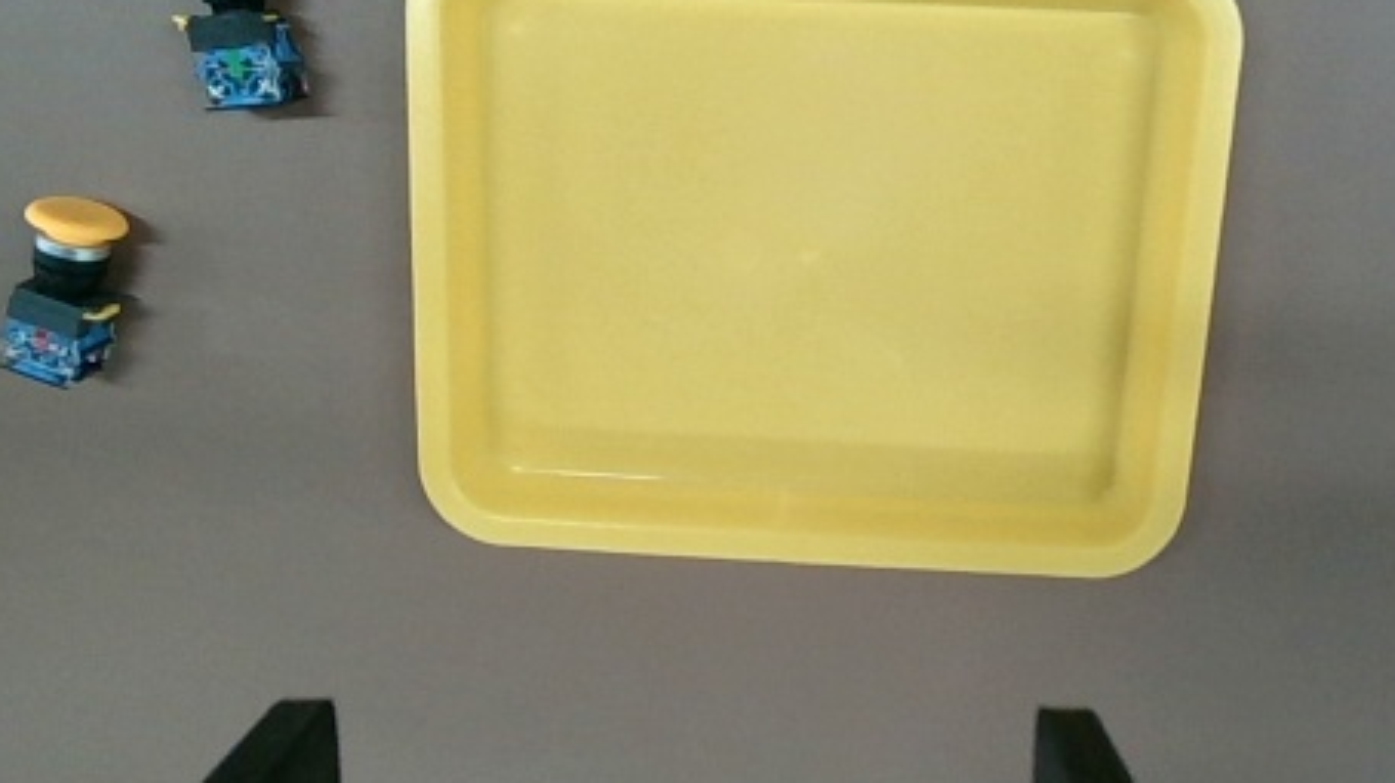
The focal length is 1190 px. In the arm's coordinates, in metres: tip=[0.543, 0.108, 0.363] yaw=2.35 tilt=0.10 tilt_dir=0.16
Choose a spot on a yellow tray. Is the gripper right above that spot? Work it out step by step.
Yellow tray: at (815, 237)
Going straight down, the gripper lands at: (792, 279)
Offset right in the picture ≈ 0.010 m
Offset up in the picture ≈ 0.018 m
Picture right, in the arm's axes = (cos(yaw), sin(yaw)) = (cos(2.35), sin(2.35)) = (-0.703, 0.711)
Picture up, in the arm's axes = (-sin(yaw), cos(yaw)) = (-0.711, -0.703)
Move = offset right × picture right + offset up × picture up = 0.010 × (-0.703, 0.711) + 0.018 × (-0.711, -0.703) = (-0.020, -0.006) m
Target = tip + move = (0.543, 0.108) + (-0.020, -0.006) = (0.523, 0.102) m
Distance to move = √((-0.020)² + (-0.006)²) = 0.021 m
Lined up (within 0.02 m)? 0.021 ≥ 0.02, so no
